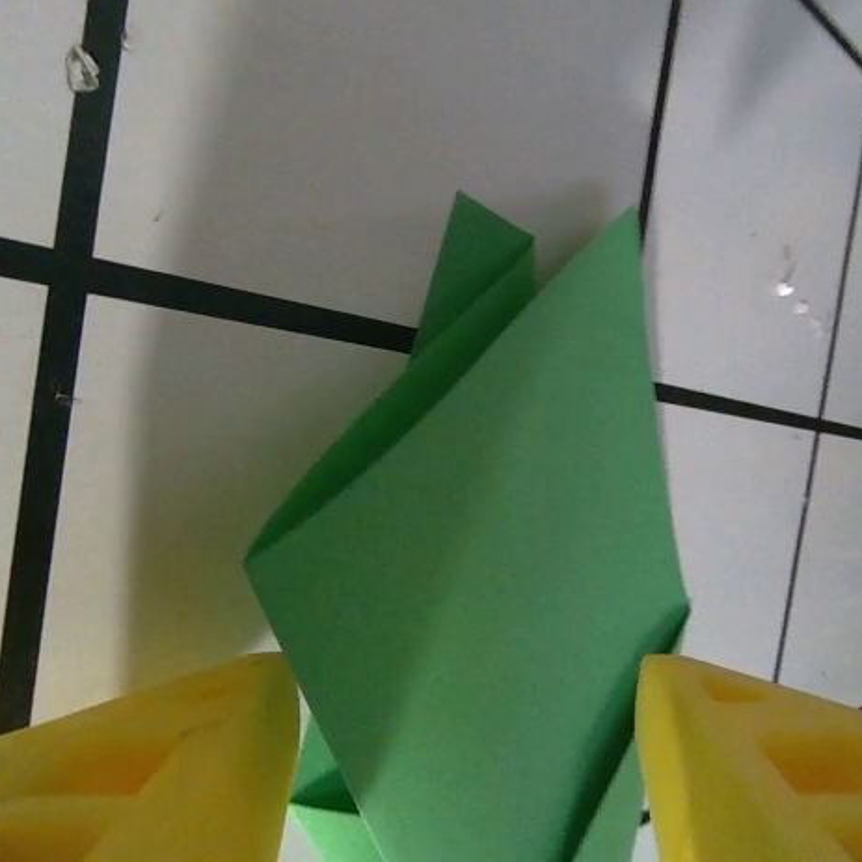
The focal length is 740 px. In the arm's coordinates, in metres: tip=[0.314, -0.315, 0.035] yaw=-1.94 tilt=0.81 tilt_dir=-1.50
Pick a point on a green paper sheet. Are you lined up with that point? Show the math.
Green paper sheet: pixel (466, 574)
Where the gripper would land if it went straight down: (400, 653)
Offset right in the picture ≈ 0.014 m
Offset up in the picture ≈ 0.009 m
Picture right, in the arm's axes = (cos(yaw), sin(yaw)) = (cos(-1.94), sin(-1.94)) = (-0.361, -0.933)
Picture up, in the arm's axes = (-sin(yaw), cos(yaw)) = (0.933, -0.361)
Move = offset right · picture right + offset up · picture up = 0.014 · (-0.361, -0.933) + 0.009 · (0.933, -0.361) = (0.003, -0.016) m
Goal = tip + move = (0.314, -0.315) + (0.003, -0.016) = (0.317, -0.331) m
Length of the move = √(0.003² + (-0.016)²) = 0.016 m
Lined up (within 0.02 m)? 0.016 < 0.02, so yes
